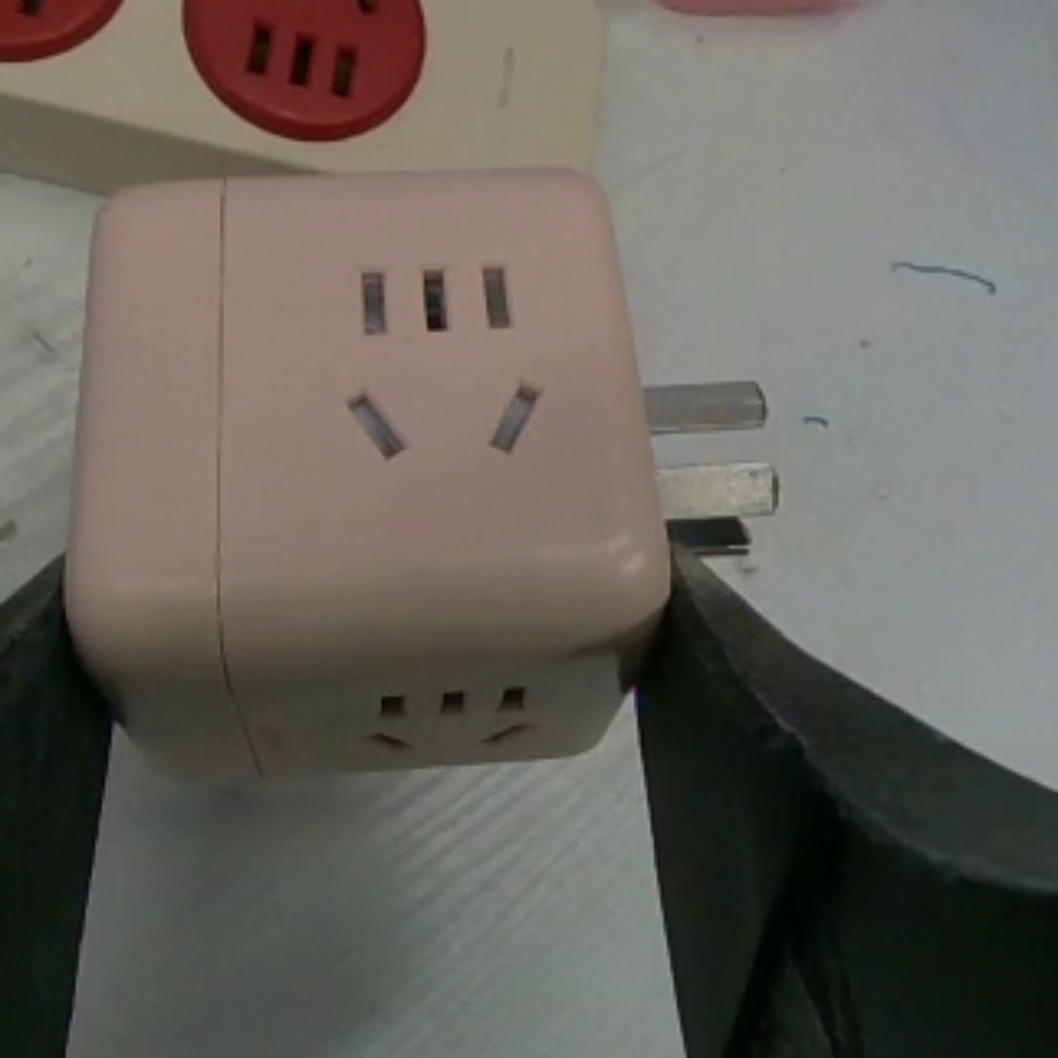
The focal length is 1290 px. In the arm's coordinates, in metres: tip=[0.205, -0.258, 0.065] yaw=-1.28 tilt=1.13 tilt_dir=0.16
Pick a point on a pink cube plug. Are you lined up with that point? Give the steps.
Pink cube plug: at (369, 461)
Going straight down, the gripper lands at: (390, 567)
Error right in the image ≈ -0.008 m
Error up in the image ≈ 0.007 m
Image right, in the arm's axes = (cos(yaw), sin(yaw)) = (cos(-1.28), sin(-1.28)) = (0.287, -0.958)
Image up, in the arm's axes = (-sin(yaw), cos(yaw)) = (0.958, 0.287)
Move = error right * image right + error up * image up = -0.008 * (0.287, -0.958) + 0.007 * (0.958, 0.287) = (0.004, 0.010) m
New position = tip + move = (0.205, -0.258) + (0.004, 0.010) = (0.209, -0.248) m
Distance to move = sqrt(0.004^2 + 0.010^2) = 0.011 m
Lined up (within 0.02 m)? 0.011 < 0.02, so yes
